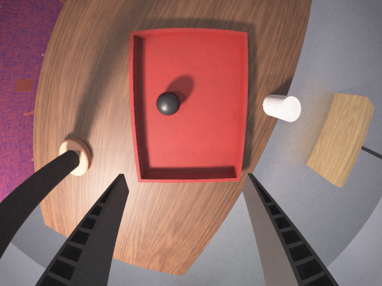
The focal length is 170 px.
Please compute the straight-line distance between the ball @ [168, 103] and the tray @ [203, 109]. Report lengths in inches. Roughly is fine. 3
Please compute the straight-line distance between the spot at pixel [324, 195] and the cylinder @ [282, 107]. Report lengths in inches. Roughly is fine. 79
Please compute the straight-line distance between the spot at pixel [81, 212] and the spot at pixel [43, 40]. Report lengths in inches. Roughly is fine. 22
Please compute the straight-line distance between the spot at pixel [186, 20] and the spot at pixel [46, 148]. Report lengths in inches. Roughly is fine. 18
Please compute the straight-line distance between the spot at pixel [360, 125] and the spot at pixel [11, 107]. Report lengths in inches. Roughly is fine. 75
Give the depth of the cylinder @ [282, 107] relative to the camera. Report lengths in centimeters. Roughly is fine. 24
